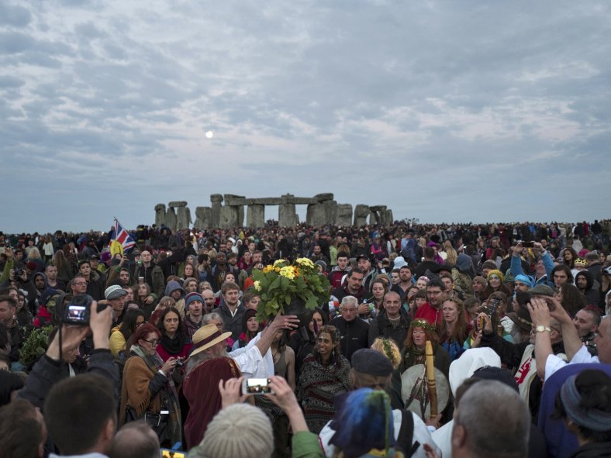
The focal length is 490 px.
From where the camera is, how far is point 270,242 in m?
22.3

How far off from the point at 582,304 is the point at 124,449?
5.47m

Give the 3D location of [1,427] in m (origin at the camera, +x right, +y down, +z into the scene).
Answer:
(-1.50, 0.98, 2.36)

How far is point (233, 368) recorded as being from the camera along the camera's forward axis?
155 inches

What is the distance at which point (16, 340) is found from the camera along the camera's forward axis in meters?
5.66

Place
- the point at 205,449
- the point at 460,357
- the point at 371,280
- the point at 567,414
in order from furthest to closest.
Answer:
the point at 371,280, the point at 460,357, the point at 567,414, the point at 205,449

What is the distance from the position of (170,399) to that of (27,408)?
2.60 meters

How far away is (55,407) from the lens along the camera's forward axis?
223 centimetres

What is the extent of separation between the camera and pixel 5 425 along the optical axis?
2364mm

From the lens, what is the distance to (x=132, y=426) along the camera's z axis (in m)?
2.56

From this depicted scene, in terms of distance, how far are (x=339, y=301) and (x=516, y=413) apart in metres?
6.41

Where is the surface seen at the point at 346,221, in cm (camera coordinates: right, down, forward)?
(347, -64, 4191)

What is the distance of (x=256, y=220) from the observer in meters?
41.5

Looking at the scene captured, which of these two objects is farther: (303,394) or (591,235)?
(591,235)

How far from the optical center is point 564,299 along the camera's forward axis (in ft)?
19.9

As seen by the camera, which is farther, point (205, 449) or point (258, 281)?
point (258, 281)

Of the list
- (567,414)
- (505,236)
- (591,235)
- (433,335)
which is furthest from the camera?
(591,235)

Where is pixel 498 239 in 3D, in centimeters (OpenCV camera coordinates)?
(654, 35, 1717)

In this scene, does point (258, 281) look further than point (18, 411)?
Yes

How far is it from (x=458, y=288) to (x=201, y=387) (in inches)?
257

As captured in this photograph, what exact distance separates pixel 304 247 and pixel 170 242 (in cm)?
691

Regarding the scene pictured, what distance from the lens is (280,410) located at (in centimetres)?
474

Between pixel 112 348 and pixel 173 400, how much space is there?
1068mm
